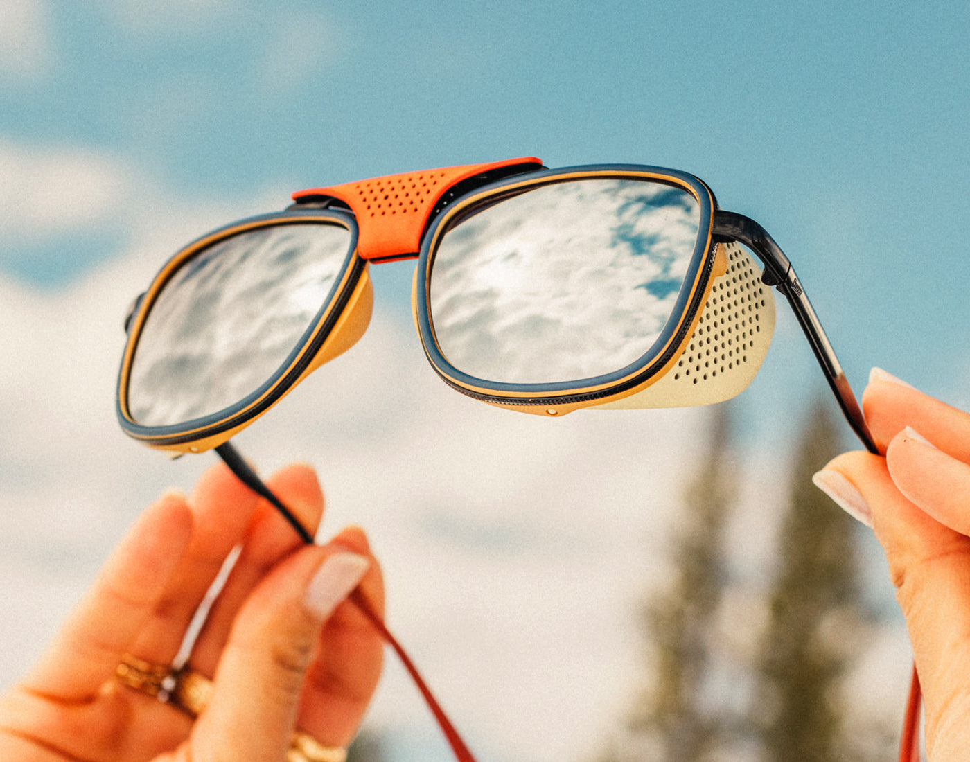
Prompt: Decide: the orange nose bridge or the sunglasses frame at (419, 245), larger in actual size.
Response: The sunglasses frame is the bigger object.

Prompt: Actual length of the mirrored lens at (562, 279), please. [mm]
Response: Around 54 mm, longest side.

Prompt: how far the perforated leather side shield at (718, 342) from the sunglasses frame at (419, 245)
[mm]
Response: The distance is about 62 mm.

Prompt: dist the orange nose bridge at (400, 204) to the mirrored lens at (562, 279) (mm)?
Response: Roughly 38 mm.

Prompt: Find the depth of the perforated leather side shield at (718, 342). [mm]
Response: That's 189 mm.

